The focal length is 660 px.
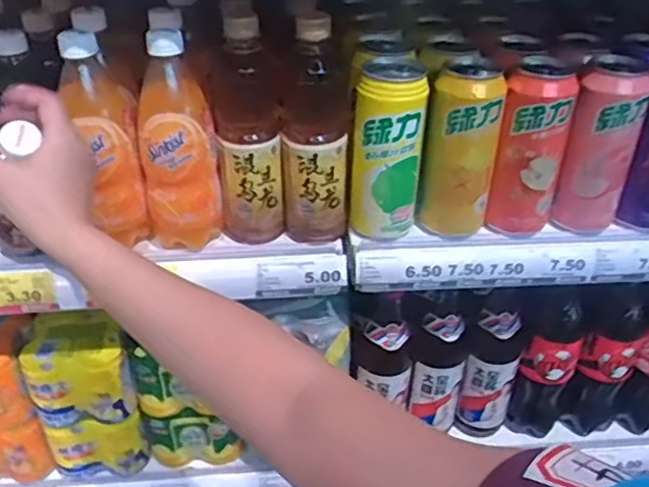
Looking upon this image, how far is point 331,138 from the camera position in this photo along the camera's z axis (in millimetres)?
594

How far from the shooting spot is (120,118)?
587 millimetres

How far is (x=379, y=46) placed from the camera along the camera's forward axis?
2.042 feet

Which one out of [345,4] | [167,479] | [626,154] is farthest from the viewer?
[167,479]

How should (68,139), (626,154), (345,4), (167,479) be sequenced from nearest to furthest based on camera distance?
(68,139)
(626,154)
(345,4)
(167,479)

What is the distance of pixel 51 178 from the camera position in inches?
19.28

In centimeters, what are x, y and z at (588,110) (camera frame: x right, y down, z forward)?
(22.6, -11.4, 56.7)

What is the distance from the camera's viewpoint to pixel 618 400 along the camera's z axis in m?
0.799

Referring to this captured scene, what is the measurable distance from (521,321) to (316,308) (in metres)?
0.234

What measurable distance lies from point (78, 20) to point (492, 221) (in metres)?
0.430

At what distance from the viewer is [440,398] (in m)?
0.793

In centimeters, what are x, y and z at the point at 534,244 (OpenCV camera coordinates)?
(20.2, 0.0, 63.6)

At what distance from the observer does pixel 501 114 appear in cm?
56.6

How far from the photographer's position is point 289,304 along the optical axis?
696 mm

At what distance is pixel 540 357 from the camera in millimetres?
753

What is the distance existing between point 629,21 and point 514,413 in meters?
0.465

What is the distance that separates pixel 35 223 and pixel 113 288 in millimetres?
76

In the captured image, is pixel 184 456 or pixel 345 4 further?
pixel 184 456

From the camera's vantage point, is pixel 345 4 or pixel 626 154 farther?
pixel 345 4

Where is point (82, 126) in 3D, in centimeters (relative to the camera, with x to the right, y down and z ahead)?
(-20.8, -10.0, 56.8)

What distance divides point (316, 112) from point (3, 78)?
0.981 feet

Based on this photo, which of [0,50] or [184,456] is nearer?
[0,50]

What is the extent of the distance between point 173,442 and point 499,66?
0.552 meters
